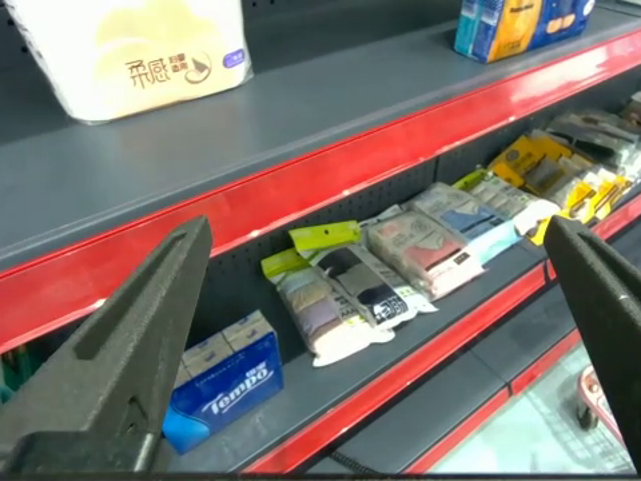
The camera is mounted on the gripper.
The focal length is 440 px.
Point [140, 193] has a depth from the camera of 298 mm.
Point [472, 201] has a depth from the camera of 836 mm.
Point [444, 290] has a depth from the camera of 714 mm.
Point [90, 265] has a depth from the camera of 273 mm.
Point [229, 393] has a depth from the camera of 554 mm.
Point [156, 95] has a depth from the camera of 372 mm.
